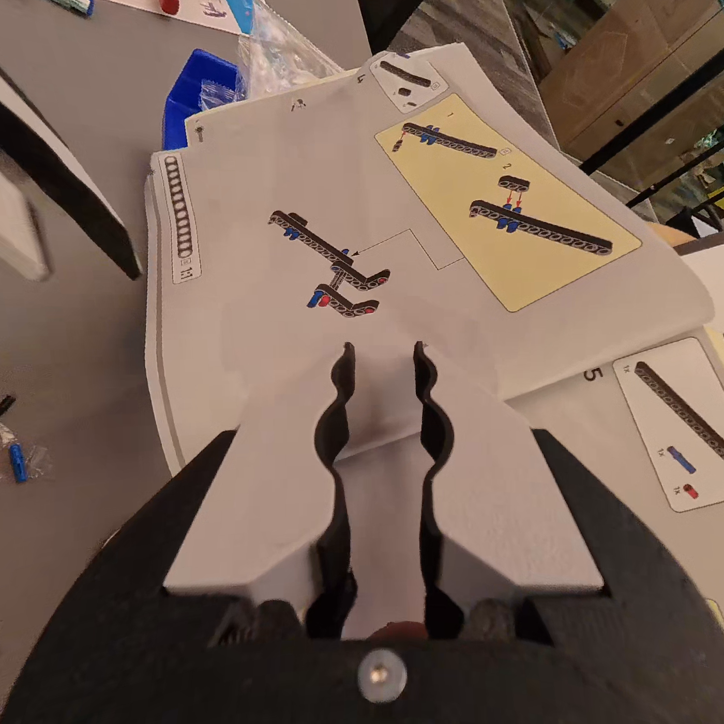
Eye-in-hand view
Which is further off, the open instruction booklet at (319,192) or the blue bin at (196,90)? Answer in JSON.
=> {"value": "blue bin"}
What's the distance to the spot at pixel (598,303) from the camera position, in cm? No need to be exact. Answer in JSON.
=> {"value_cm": 14}
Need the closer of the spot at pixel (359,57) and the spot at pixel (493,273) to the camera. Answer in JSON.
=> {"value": "spot at pixel (493,273)"}
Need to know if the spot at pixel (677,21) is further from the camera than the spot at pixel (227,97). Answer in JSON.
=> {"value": true}
